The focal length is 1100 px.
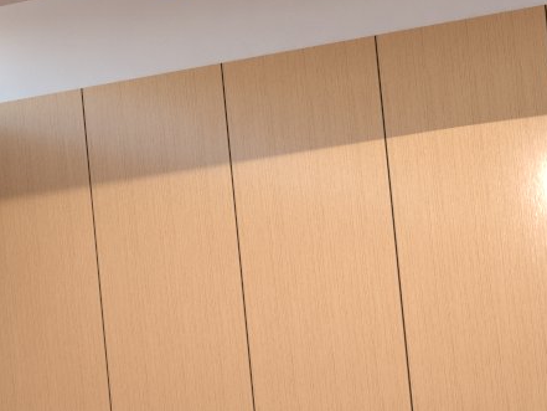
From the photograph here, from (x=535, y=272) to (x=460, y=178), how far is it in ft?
2.43

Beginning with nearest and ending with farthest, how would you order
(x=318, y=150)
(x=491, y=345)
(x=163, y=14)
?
(x=491, y=345) → (x=318, y=150) → (x=163, y=14)

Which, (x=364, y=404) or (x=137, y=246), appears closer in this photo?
(x=364, y=404)

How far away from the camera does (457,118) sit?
6740 mm

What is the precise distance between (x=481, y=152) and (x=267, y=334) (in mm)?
1839

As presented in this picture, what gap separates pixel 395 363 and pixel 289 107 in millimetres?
1788

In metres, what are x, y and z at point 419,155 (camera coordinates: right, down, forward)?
(0.91, -0.31, 6.83)

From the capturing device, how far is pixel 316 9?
717 cm

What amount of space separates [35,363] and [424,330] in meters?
2.89

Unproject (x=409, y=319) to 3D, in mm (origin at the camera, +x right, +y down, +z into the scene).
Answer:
(852, 712, 6805)

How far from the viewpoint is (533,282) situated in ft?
21.3

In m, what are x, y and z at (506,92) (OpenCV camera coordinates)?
(1.41, -0.69, 6.62)

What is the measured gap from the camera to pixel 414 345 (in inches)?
267

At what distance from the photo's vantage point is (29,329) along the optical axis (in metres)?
7.96

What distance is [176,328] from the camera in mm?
7477

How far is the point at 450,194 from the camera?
674 cm

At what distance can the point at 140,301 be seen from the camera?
7599mm

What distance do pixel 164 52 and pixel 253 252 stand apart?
151 centimetres

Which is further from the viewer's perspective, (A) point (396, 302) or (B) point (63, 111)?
(B) point (63, 111)

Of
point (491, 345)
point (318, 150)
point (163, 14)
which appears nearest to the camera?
point (491, 345)

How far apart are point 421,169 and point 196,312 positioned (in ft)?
5.95

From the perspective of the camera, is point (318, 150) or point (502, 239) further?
point (318, 150)

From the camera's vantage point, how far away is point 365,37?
701cm
